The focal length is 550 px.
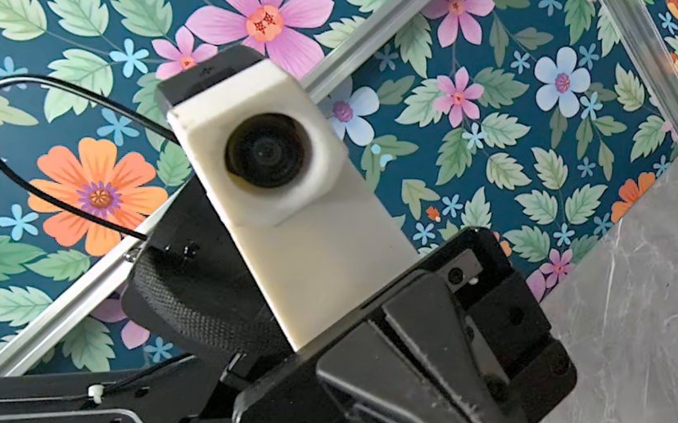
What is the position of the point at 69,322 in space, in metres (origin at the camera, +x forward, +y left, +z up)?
(0.744, 0.272, -0.119)

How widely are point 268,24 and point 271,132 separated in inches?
22.89

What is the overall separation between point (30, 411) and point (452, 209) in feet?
1.778

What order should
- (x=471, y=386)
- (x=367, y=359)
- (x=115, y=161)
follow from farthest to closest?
1. (x=115, y=161)
2. (x=367, y=359)
3. (x=471, y=386)

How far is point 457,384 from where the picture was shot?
0.137 metres

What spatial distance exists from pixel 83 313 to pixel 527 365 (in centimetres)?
64.5

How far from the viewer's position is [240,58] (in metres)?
0.183

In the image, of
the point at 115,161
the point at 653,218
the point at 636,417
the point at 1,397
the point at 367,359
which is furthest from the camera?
the point at 115,161

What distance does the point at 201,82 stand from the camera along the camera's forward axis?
179mm

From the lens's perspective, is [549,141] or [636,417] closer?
[636,417]

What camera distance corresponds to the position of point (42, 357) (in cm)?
76.6

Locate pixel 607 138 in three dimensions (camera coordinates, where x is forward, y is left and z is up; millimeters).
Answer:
(769, -395, 110)

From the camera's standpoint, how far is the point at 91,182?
29.09 inches

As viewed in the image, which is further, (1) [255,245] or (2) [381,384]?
(1) [255,245]

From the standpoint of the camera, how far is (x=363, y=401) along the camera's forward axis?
15.6 centimetres

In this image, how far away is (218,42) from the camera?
717 millimetres

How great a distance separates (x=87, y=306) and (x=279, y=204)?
2.065 feet

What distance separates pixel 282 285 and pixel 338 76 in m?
0.527

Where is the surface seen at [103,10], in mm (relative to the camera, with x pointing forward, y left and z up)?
(708, 217, 187)

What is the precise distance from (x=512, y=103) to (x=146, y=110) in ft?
1.399

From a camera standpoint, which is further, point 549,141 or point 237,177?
point 549,141

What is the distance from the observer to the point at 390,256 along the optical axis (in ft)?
0.667

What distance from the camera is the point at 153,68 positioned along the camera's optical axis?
720 mm
